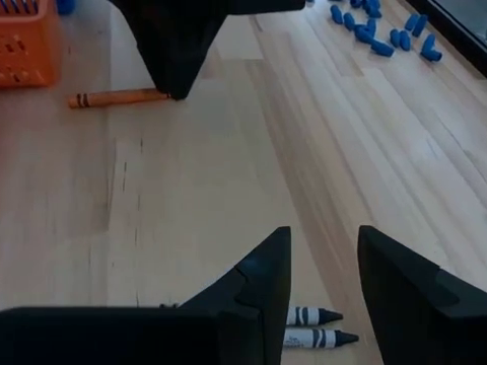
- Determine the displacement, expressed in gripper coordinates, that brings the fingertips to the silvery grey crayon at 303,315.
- 0.5 cm to the left, 6.6 cm down, 3.8 cm forward.
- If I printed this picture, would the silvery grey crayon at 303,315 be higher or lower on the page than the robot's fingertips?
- Lower.
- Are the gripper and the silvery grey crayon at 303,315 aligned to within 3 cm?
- No.
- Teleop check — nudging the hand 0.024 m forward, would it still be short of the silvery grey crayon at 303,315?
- Yes.
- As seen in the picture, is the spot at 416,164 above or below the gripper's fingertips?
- Above.
